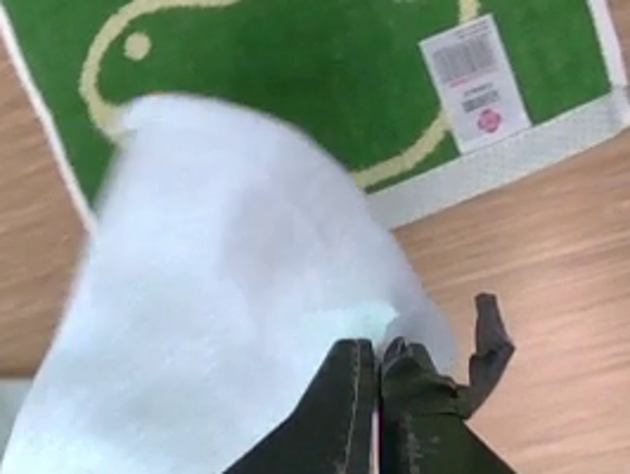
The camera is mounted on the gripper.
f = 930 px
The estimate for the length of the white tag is 4.6 cm.
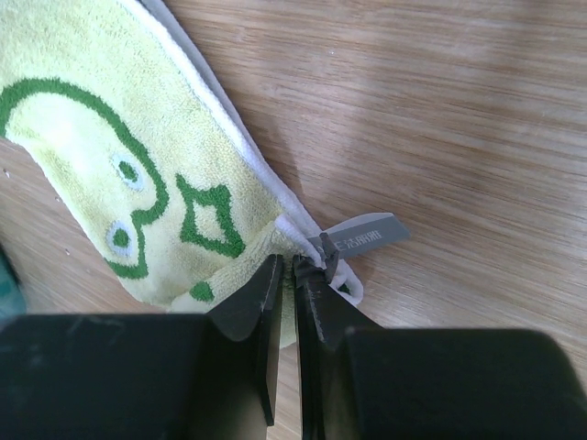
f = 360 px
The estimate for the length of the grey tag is 2.7 cm.
